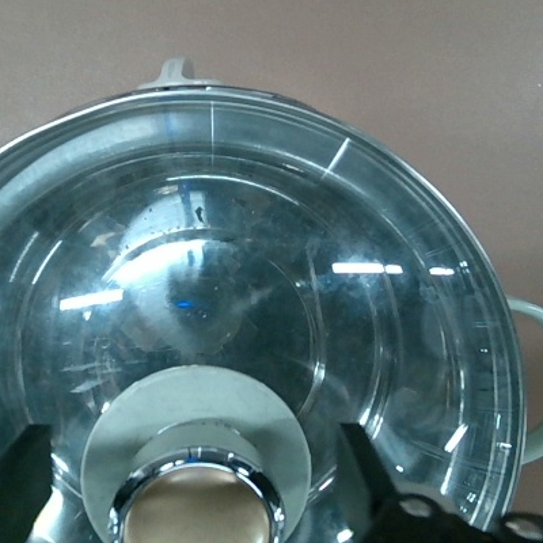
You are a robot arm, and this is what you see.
[request] How far must the arm move sideways so the gripper is aligned with the tan knob in centimetres?
[reply] 0.2 centimetres to the right
[request] Vertically, in the gripper's view, how far is the tan knob from the jaws' center line in centimetres?
[reply] 1.2 centimetres down
